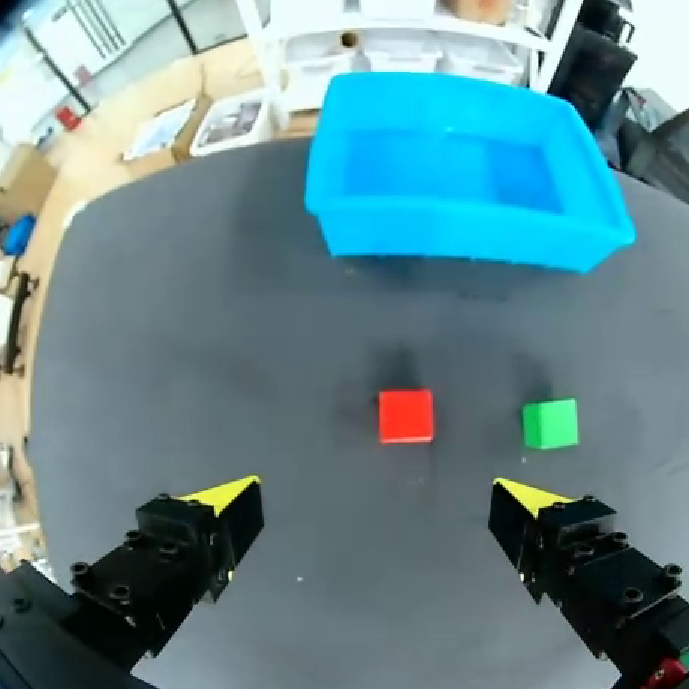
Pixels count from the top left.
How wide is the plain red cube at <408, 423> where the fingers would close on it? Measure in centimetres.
3.2 centimeters.

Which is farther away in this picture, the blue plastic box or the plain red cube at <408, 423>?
The blue plastic box.

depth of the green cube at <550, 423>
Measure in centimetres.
18.0 centimeters.

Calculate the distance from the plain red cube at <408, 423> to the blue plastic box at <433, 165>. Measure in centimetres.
22.5 centimeters.

